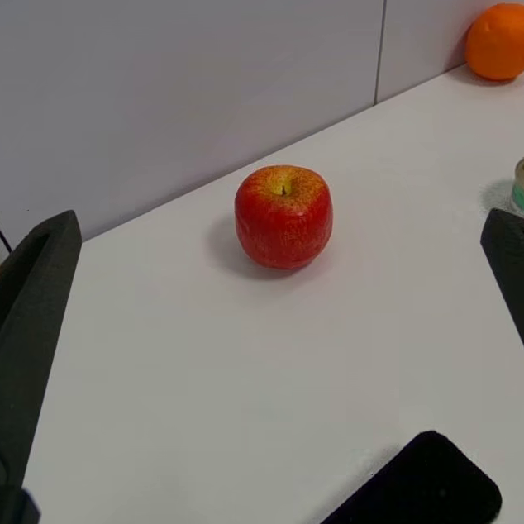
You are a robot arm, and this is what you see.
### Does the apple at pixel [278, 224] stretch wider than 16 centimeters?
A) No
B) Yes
A) No

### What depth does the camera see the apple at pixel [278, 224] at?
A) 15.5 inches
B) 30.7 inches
A) 15.5 inches

